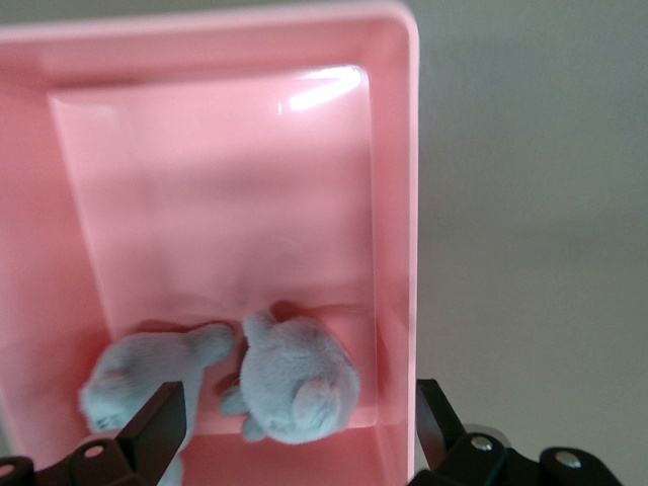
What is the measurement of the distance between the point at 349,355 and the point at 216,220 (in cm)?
15.7

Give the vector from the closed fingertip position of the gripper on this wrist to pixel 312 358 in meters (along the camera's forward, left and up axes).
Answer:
(0.110, -0.001, -0.020)

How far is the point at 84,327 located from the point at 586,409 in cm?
42.9

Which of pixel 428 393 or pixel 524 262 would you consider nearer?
pixel 428 393

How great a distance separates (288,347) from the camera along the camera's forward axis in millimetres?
279

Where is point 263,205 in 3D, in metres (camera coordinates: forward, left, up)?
(0.290, 0.046, 0.029)

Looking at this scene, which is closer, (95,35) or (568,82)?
(95,35)

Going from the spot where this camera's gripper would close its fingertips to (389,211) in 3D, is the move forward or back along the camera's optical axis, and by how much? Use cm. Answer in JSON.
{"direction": "forward", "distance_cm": 7.3}

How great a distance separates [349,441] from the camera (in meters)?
0.35

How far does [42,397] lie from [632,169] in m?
0.44

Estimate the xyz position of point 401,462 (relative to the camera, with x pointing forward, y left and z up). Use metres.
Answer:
(0.270, -0.052, -0.151)

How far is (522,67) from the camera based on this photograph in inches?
10.11

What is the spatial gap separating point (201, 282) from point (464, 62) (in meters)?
0.25

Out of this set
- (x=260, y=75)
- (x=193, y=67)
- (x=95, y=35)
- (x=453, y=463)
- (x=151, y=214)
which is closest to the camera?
(x=453, y=463)

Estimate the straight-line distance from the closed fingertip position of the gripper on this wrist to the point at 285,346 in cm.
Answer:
11.8

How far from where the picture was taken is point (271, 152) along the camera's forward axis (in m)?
0.28

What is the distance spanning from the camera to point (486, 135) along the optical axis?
0.889ft

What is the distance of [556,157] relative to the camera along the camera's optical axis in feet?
0.90

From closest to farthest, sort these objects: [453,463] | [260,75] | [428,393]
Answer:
[453,463], [428,393], [260,75]

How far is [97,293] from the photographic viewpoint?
31.3 cm

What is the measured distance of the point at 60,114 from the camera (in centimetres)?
27.0

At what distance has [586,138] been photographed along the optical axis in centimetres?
27.1

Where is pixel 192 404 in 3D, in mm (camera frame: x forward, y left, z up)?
(295, 101, -121)

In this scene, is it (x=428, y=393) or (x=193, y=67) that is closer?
(x=428, y=393)

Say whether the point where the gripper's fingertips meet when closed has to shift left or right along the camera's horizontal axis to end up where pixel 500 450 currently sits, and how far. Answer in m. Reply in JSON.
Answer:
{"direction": "right", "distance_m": 0.056}

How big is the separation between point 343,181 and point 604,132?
185mm

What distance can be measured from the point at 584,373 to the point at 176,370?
1.101ft
